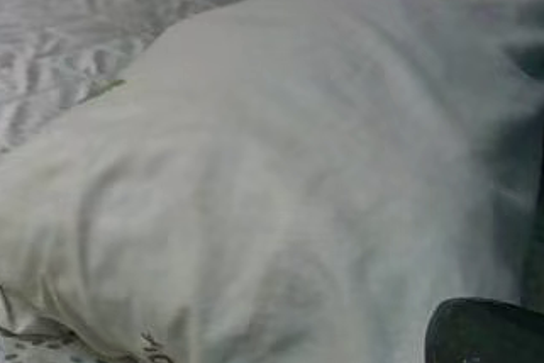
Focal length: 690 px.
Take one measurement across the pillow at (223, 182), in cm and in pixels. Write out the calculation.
Real span: about 28.7 cm
Edge pixels: (40, 131), (523, 266)
Span in the image = sqrt((523 - 40)^2 + (266 - 131)^2) = 502 px
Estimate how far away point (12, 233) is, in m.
0.399
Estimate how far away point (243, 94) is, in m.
0.392
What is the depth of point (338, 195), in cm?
32.4
